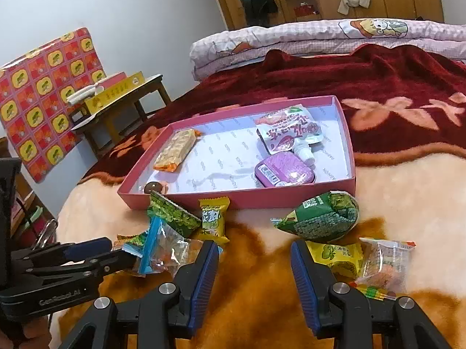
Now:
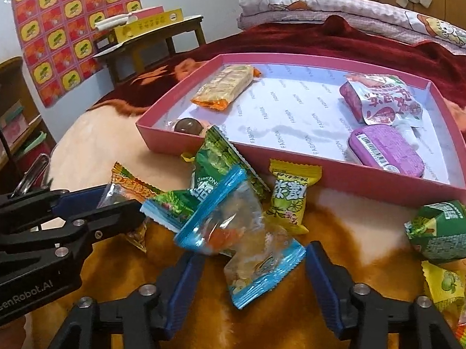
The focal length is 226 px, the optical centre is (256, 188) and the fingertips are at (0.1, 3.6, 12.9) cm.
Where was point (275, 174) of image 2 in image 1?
[202, 208]
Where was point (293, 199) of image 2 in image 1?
[212, 221]
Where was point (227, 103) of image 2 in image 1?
[176, 165]
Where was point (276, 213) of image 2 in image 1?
[204, 232]
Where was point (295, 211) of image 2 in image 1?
[215, 228]
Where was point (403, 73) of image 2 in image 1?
[309, 99]
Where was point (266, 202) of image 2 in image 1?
[200, 227]
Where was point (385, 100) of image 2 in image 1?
[282, 132]
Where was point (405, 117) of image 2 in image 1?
[305, 137]
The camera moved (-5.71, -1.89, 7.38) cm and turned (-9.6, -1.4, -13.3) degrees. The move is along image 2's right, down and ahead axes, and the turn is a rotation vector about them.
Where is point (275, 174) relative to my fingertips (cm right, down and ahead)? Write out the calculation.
Same point in image 1: (202, 208)
Lens distortion: small
With the camera's turn undone = (202, 208) rotated by (9.6, 1.4, 13.3) degrees = (209, 158)
Parallax in x = 209 - 275 = -66 px
Pixels from centre = 209 - 256 = -47 px
Depth = (focal length * move right - pixels from centre * move ahead) / parallax = (226 * (-5.71) - (-47) * 7.38) / (-66) = (-1290.46 - (-346.86)) / (-66) = -943.6 / (-66) = 14.3 cm
Right of the camera = (x - centre x) * depth / focal length = (275 - 256) * 14.3 / 226 = 1.2 cm
Down from the camera = (y - centre y) * depth / focal length = (174 - 188) * 14.3 / 226 = -0.9 cm
From the fingertips = (right, down, depth) - fingertips = (1.2, -0.9, 14.3) - (0.1, 3.6, 12.9) = (1.1, -4.5, 1.4) cm
Between the fingers? no
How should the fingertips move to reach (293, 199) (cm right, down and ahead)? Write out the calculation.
Same point in image 1: (212, 221)
Lens distortion: small
With the camera's turn undone = (212, 221) rotated by (9.6, 1.4, 13.3) degrees = (216, 173)
Parallax in x = 216 - 293 = -77 px
Pixels from centre = 216 - 256 = -40 px
Depth = (focal length * move right - pixels from centre * move ahead) / parallax = (226 * (-5.71) - (-40) * 7.38) / (-77) = (-1290.46 - (-295.2)) / (-77) = -995.26 / (-77) = 12.9 cm
Right of the camera = (x - centre x) * depth / focal length = (293 - 256) * 12.9 / 226 = 2.1 cm
Down from the camera = (y - centre y) * depth / focal length = (199 - 188) * 12.9 / 226 = 0.6 cm
From the fingertips = (right, down, depth) - fingertips = (2.1, 0.6, 12.9) - (0.1, 3.6, 12.9) = (2.0, -3.0, 0.0) cm
Between the fingers? no
